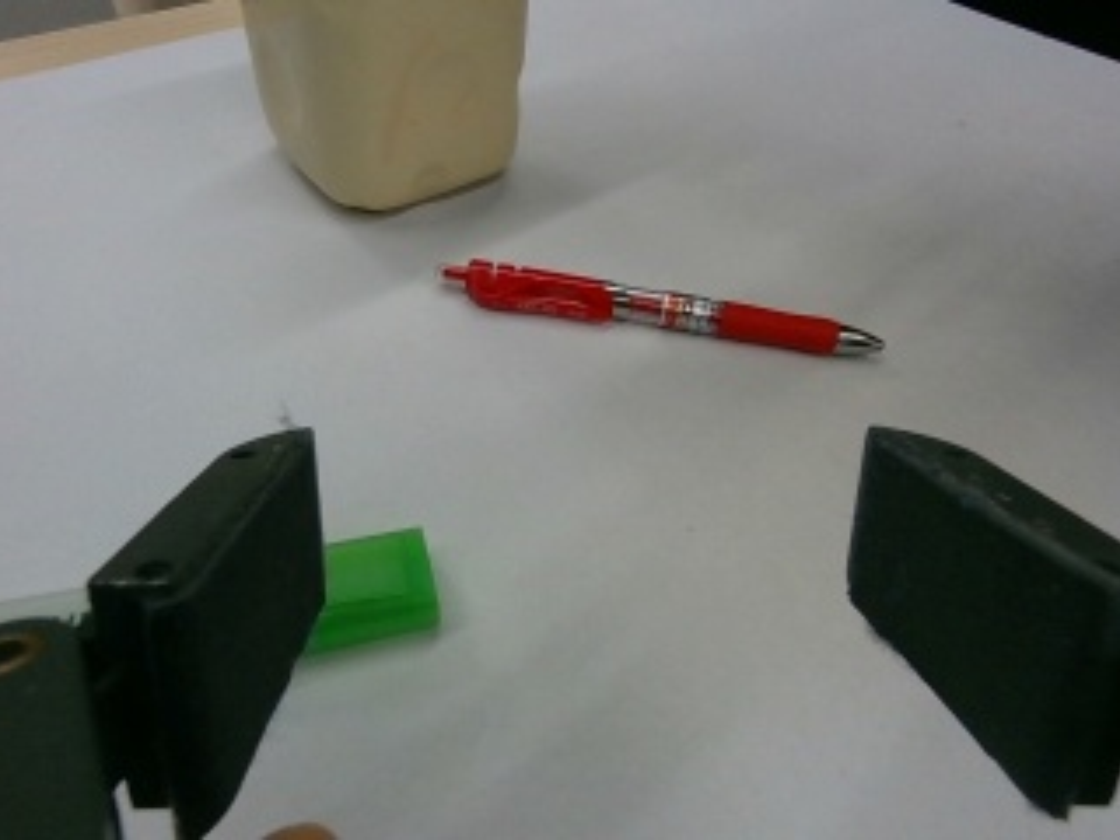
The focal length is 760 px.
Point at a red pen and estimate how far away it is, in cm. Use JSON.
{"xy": [505, 288], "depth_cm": 25.4}
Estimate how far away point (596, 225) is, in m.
0.298
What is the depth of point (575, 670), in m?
0.175
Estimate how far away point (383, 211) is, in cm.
29.3
